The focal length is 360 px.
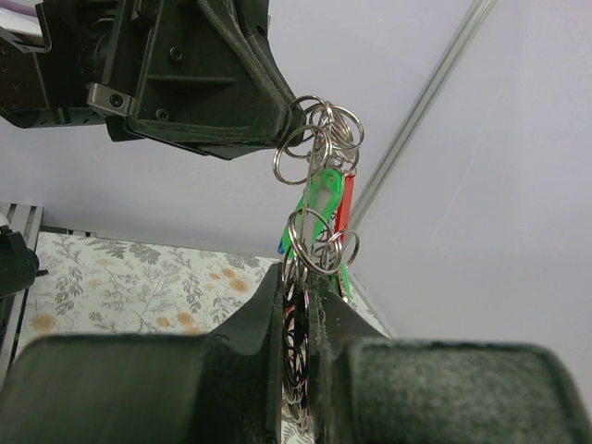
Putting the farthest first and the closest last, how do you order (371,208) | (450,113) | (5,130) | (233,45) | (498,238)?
1. (371,208)
2. (450,113)
3. (498,238)
4. (5,130)
5. (233,45)

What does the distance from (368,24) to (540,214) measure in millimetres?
500

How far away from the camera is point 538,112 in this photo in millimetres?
675

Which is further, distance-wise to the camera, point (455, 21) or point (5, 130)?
point (455, 21)

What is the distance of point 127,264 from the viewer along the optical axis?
0.665 metres

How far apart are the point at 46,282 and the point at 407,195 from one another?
2.518 feet

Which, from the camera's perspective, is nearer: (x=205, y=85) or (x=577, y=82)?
(x=205, y=85)

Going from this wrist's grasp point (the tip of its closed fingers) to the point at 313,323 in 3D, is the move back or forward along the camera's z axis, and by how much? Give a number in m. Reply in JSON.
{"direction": "back", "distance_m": 0.061}

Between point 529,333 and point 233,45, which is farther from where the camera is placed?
point 529,333

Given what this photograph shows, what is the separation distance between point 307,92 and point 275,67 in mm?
655

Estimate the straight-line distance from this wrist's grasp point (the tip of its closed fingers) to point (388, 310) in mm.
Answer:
814

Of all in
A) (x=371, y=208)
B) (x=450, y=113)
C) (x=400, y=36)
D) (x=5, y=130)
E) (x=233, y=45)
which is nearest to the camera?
(x=233, y=45)

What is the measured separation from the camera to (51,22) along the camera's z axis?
0.755ft

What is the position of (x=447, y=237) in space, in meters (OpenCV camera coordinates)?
(0.328, 0.025, 0.800)

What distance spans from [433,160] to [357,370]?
89.8cm

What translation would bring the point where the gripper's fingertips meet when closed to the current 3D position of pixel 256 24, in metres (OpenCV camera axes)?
(-0.020, -0.118, 0.028)

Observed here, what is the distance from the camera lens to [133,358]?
0.033 meters

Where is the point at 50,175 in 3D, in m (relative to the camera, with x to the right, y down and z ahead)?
(-0.462, -0.094, 0.665)

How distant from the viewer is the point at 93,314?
54.5 centimetres

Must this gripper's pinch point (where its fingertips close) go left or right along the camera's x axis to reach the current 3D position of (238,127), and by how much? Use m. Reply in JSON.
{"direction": "left", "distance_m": 0.023}

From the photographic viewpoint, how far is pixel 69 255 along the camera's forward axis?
24.44 inches

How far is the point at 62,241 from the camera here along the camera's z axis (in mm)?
641

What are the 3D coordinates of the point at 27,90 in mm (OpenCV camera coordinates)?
(-182, -91, 240)

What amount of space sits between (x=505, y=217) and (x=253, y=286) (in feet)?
1.728

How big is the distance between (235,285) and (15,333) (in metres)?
0.374

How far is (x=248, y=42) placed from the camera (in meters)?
0.159

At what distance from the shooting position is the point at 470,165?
30.58 inches
